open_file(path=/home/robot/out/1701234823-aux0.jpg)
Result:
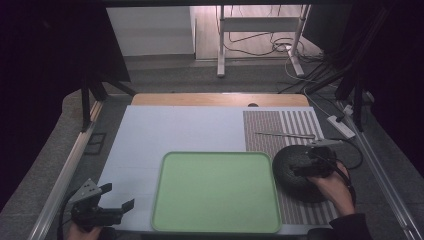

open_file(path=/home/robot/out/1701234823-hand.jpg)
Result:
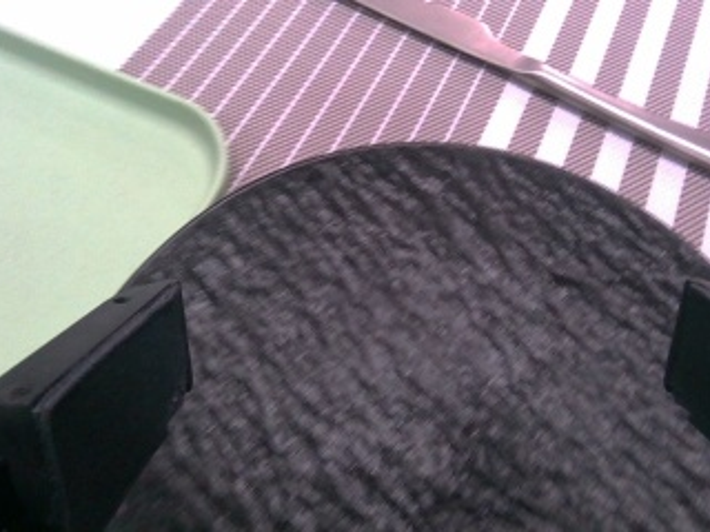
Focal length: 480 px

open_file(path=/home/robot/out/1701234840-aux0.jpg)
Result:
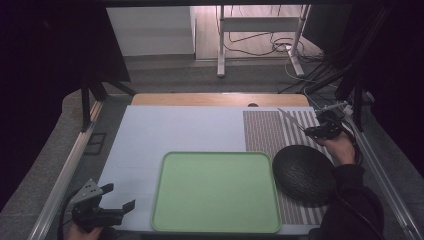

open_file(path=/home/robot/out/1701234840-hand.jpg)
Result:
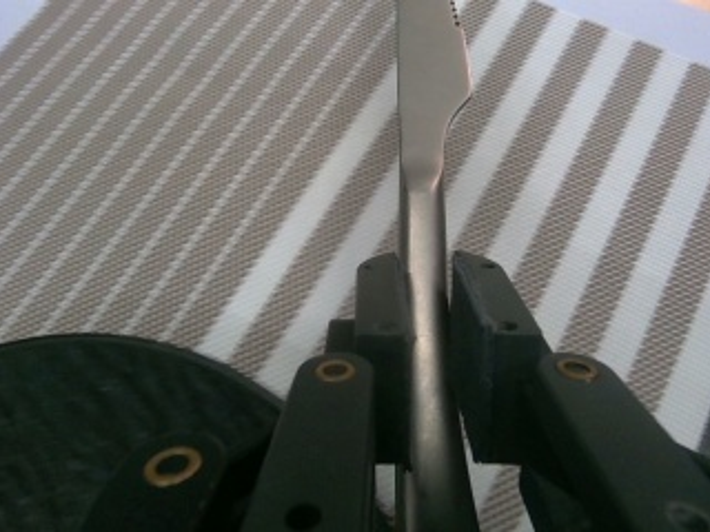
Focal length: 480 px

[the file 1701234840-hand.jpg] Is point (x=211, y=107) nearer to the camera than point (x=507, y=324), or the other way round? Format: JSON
{"estimate": "point (x=507, y=324)"}
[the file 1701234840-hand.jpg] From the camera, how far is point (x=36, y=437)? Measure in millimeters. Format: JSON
{"estimate_mm": 141}
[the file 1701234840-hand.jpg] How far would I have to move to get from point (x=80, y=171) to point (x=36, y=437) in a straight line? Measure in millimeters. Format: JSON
{"estimate_mm": 98}
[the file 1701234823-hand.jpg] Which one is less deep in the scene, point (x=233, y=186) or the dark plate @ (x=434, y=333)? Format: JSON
{"estimate": "dark plate @ (x=434, y=333)"}
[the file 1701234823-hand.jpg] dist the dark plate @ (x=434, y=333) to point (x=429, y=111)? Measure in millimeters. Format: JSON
{"estimate_mm": 99}
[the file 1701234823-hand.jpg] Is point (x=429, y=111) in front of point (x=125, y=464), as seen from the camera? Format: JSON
{"estimate": false}
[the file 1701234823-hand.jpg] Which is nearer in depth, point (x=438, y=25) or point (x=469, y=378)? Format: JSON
{"estimate": "point (x=469, y=378)"}
